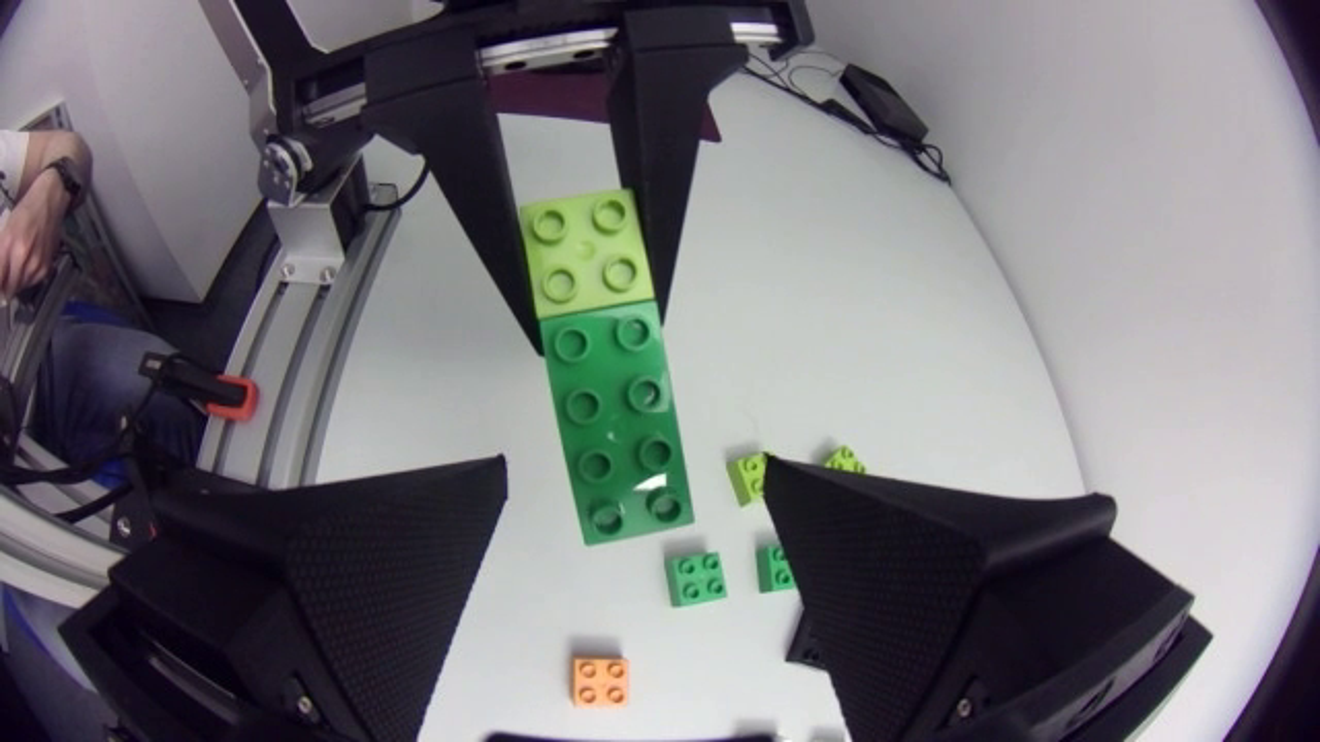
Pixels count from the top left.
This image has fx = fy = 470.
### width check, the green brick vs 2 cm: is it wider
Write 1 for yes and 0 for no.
1

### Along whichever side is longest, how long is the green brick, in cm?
6.1

